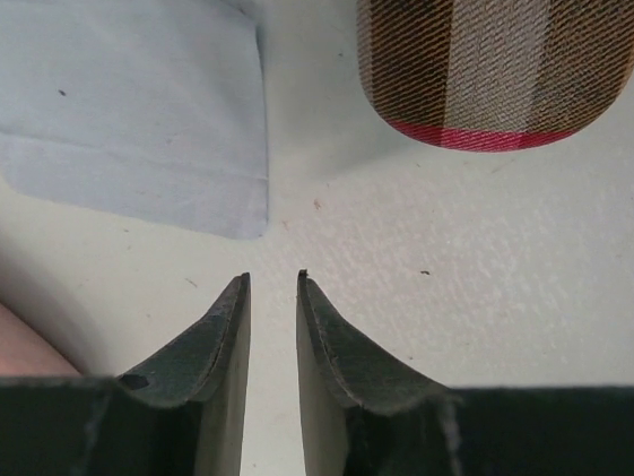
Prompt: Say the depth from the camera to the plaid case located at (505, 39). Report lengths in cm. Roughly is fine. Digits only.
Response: 10

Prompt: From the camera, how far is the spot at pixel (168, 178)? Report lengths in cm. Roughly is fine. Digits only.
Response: 19

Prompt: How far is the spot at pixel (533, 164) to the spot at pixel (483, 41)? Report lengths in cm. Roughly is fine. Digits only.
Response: 6

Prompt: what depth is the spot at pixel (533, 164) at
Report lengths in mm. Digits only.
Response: 152

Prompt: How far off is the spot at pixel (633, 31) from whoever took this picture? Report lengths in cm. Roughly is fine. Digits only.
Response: 10

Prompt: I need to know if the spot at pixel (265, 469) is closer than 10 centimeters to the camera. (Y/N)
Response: N.

